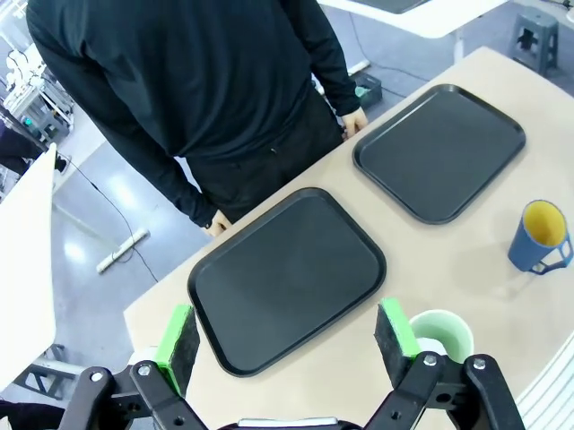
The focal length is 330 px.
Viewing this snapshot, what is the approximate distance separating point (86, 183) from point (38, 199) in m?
1.729

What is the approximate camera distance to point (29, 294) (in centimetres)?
87.7

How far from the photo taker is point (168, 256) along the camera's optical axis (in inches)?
74.69

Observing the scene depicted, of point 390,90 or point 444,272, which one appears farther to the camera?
point 390,90

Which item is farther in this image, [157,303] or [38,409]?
[38,409]

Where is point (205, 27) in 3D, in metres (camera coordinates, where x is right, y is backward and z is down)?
(-0.126, -0.434, -0.302)

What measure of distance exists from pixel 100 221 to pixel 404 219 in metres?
2.466

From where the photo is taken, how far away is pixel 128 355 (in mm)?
1668

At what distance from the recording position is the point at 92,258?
2175 mm

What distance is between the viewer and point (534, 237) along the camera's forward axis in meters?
0.429

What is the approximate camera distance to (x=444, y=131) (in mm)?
625

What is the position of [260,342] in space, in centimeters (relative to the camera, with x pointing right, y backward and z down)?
(-4.5, -54.0, 21.3)

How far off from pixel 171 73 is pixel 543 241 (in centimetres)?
66.3

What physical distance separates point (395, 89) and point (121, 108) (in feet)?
6.051

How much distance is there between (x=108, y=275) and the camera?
2028mm

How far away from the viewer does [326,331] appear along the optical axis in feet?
1.689

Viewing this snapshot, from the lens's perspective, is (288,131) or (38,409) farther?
(38,409)

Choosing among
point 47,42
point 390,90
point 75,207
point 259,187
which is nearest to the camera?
point 47,42

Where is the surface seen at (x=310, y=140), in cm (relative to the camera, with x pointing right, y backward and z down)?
(5.4, -70.6, -17.9)

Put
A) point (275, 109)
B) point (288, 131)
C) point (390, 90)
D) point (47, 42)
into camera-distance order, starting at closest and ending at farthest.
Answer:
point (47, 42) < point (275, 109) < point (288, 131) < point (390, 90)

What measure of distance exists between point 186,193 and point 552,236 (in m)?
0.732

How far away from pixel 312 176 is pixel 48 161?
140.9 centimetres

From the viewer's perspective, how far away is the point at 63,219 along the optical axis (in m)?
2.597
